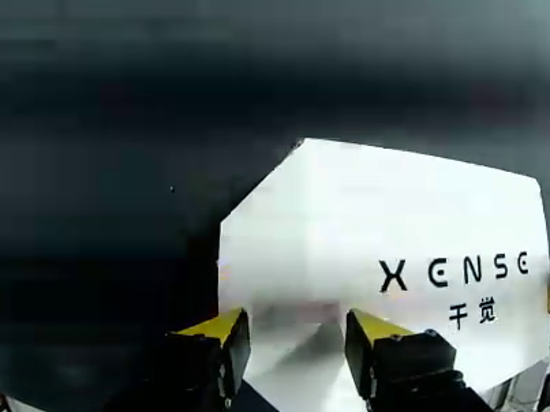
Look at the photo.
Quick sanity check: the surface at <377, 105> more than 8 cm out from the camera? Yes.
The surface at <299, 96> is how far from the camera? 17 cm or so.
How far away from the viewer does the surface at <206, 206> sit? Looks like 16 cm.
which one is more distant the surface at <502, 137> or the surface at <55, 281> The surface at <502, 137> is more distant.
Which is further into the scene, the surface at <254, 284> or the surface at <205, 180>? Probably the surface at <205, 180>.
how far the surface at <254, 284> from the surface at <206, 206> Around 7 cm, point to point.
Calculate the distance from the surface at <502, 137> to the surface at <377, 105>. Approximately 14 cm.
